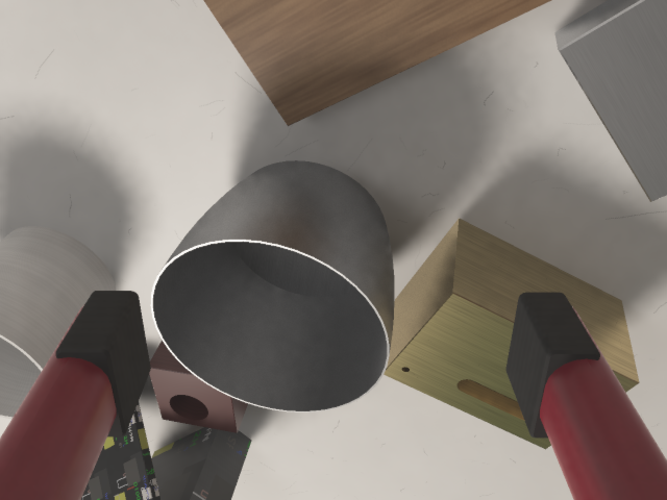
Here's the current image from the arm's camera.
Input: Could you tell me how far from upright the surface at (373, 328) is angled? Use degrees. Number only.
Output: 8
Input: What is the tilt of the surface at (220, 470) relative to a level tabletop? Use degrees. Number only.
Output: 90
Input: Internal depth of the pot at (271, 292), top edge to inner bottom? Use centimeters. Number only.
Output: 8.2
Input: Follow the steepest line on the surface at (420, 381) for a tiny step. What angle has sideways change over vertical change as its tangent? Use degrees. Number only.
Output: 90
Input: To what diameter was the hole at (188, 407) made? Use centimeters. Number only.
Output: 3.0
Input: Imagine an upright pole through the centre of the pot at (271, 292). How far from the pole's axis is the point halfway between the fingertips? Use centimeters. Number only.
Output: 15.3
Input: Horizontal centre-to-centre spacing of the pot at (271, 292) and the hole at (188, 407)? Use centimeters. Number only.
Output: 16.8
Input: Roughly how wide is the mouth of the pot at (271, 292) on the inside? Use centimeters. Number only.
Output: 12.0
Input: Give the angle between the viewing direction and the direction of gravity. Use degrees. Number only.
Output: 41
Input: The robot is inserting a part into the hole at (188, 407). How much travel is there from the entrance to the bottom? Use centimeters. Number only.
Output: 1.4
